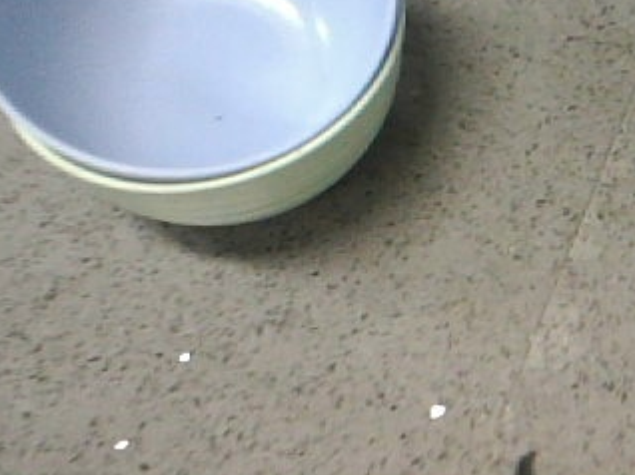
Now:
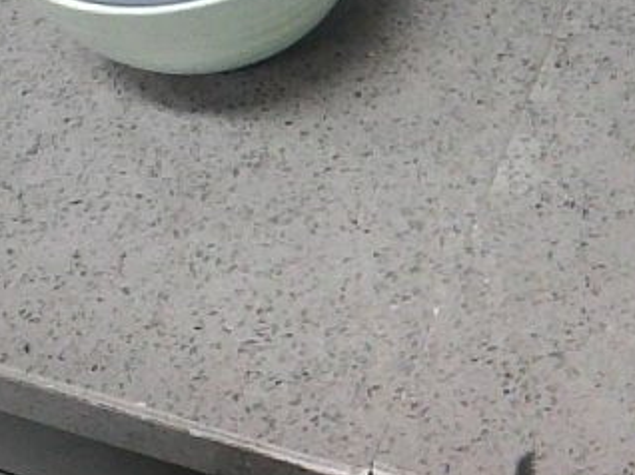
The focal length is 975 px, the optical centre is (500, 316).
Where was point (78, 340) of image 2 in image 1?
out of view
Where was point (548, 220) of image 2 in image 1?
[584, 404]
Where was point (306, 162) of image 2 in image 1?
[333, 322]
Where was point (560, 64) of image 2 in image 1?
[603, 215]
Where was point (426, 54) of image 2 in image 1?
[462, 197]
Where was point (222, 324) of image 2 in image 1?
out of view
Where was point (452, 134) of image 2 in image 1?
[486, 295]
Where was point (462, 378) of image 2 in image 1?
out of view
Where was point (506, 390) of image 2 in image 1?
out of view
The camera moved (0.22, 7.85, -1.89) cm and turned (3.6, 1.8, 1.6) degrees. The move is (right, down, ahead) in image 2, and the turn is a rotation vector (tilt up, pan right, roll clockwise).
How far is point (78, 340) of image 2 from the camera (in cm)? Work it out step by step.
In image 1: out of view, so can't triangulate
Estimated depth ≈ 31.3 cm
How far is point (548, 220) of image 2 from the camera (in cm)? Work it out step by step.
In image 1: (584, 404)
Lens distortion: small
Without the rotation = (584, 404) rotated by (-3.6, -1.8, -1.6) degrees = (557, 464)
Disparity in y = 464 − 220 = 244 px
Pixels from centre = 464 − 316 = 148 px
Depth = (focal length × move down − pixels from centre × move ahead) / disparity = (975 × 7.85 − 148 × (-1.89)) / 244 = (7653.75 − (-279.72)) / 244 = 7933.47 / 244 = 32.5 cm
